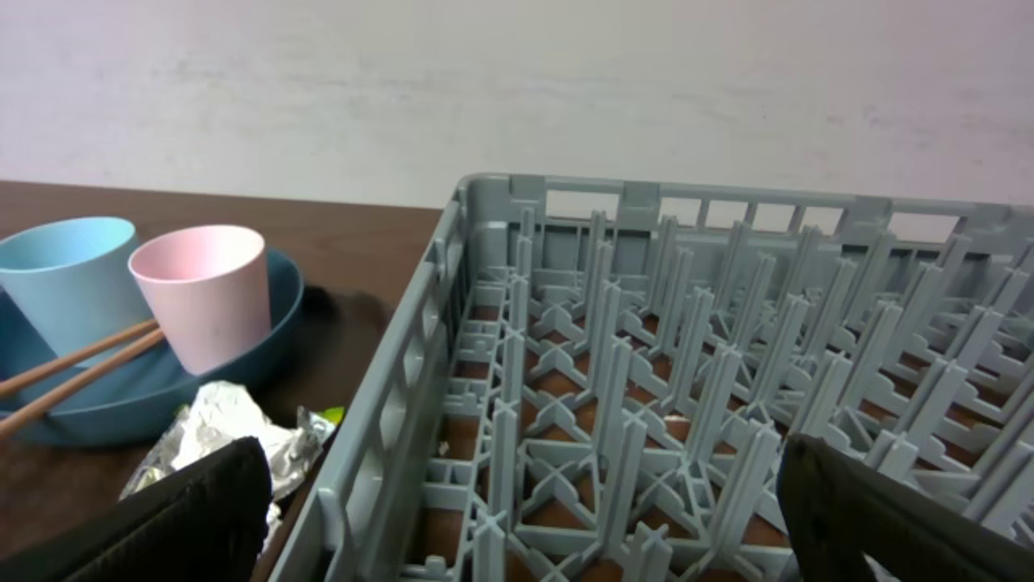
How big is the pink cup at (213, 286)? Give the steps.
Physical size ~ 9.0 cm
Edge pixels: (184, 230), (246, 349)
Size in pixels = sqrt((246 - 184)**2 + (349 - 230)**2) = 134 px
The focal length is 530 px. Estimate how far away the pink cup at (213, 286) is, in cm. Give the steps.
Depth = focal length * physical size / size in pixels = 530 * 9.0 / 134 = 35.6 cm
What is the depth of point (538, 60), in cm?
51.6
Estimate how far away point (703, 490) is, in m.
0.268
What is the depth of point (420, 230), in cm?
56.2
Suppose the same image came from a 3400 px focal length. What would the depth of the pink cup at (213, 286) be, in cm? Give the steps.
Depth = focal length * physical size / size in pixels = 3400 * 9.0 / 134 = 228.4 cm
